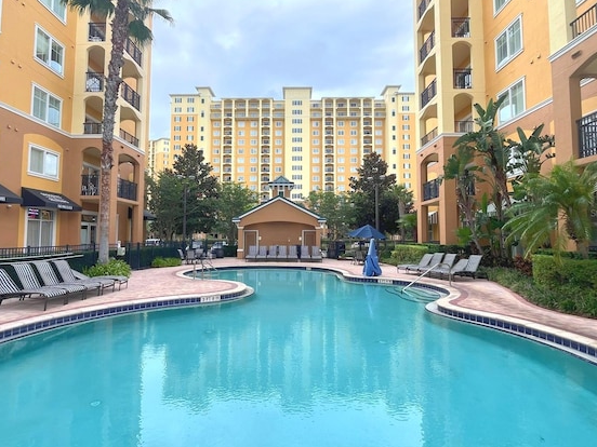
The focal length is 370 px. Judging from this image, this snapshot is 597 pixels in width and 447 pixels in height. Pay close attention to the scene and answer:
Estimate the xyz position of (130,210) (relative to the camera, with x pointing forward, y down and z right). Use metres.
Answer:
(24.58, -0.91, -11.33)

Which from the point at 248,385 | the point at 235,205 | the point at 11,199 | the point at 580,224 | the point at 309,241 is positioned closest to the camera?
the point at 248,385

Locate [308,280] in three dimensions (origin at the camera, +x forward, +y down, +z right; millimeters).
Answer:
(18149, 2746, 474)

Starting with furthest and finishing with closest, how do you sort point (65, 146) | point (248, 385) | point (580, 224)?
point (65, 146)
point (580, 224)
point (248, 385)

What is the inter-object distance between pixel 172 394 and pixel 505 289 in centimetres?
1159

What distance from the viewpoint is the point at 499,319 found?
845 centimetres

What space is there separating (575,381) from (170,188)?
27.7 metres

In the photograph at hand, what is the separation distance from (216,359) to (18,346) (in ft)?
12.7

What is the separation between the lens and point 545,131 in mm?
15234

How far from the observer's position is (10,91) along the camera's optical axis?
15.4m

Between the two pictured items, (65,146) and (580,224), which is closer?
(580,224)

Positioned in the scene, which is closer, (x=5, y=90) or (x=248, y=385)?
(x=248, y=385)

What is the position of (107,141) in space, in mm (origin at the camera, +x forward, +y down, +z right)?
(15167, -3413, -7991)

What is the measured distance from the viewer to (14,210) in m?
15.7

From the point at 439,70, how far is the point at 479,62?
6.64 ft

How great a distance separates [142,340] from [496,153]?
44.0 ft

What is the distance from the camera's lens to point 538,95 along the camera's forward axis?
15.7 m

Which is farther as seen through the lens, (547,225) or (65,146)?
(65,146)

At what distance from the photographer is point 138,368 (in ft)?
20.1

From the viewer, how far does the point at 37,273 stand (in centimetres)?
1067

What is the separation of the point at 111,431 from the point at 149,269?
55.9 feet

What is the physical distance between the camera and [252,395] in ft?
17.1

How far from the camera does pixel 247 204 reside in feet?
128
